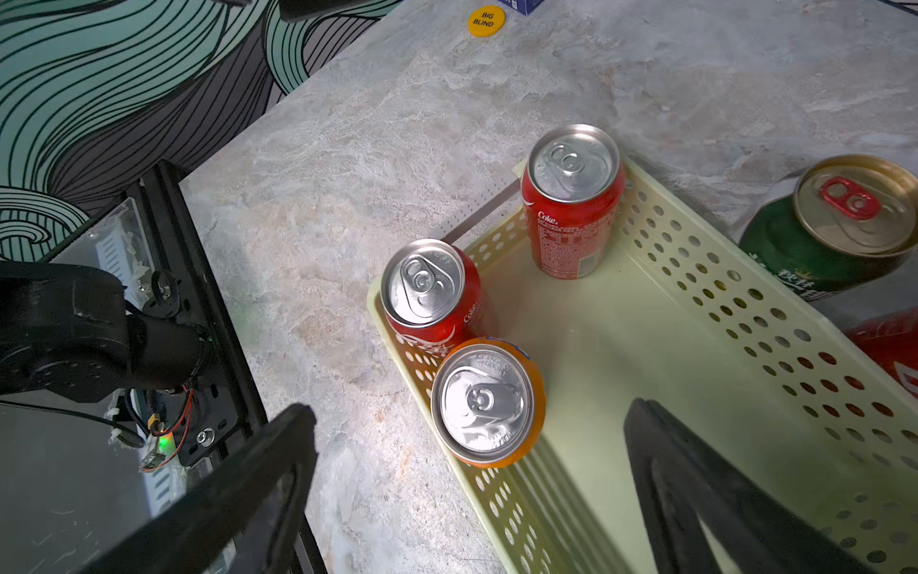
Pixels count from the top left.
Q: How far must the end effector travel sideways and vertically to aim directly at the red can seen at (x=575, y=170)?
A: right: 2.5 inches, up: 2.2 inches
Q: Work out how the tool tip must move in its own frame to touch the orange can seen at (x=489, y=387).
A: right: 0.3 inches, down: 1.3 inches, forward: 2.6 inches
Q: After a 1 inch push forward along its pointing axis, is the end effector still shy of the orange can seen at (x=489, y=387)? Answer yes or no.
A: yes
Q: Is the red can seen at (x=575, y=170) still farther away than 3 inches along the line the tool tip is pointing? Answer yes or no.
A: yes
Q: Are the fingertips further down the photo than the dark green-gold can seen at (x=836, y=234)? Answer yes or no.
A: yes
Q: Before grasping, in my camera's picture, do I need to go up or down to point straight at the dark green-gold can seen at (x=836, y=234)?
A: up
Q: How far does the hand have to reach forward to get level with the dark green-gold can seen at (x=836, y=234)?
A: 3.7 inches
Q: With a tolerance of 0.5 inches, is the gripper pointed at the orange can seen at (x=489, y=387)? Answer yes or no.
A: no
